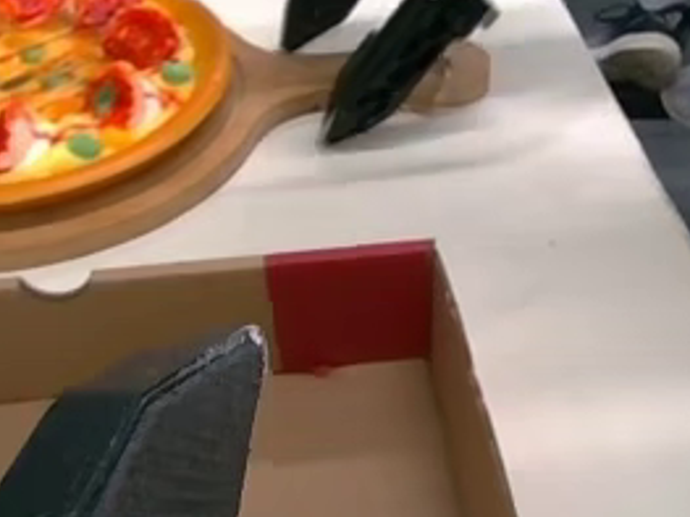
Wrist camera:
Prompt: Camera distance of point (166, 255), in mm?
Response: 385

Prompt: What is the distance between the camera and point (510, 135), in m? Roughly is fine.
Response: 0.43

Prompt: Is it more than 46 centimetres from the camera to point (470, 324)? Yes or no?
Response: no

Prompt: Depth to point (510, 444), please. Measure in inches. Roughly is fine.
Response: 12

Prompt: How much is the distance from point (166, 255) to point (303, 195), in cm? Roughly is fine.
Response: 6

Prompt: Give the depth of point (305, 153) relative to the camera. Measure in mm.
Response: 429

